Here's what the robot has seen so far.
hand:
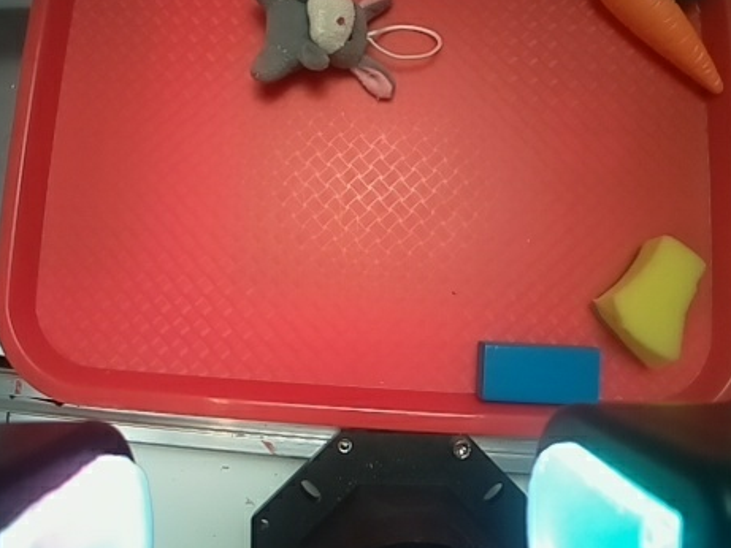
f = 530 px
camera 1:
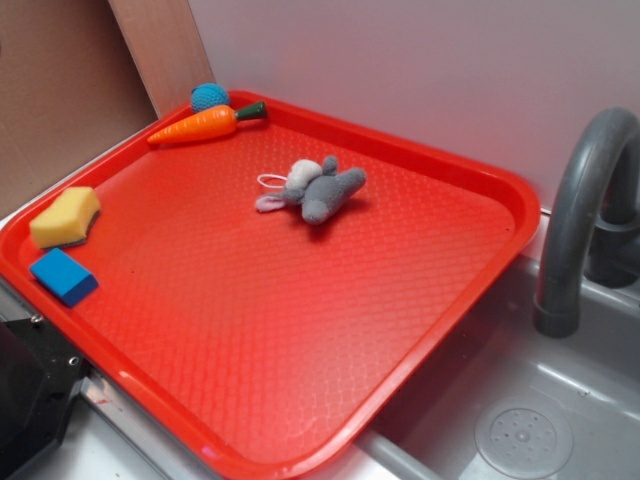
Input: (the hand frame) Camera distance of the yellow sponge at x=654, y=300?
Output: Approximately 27.4 centimetres.
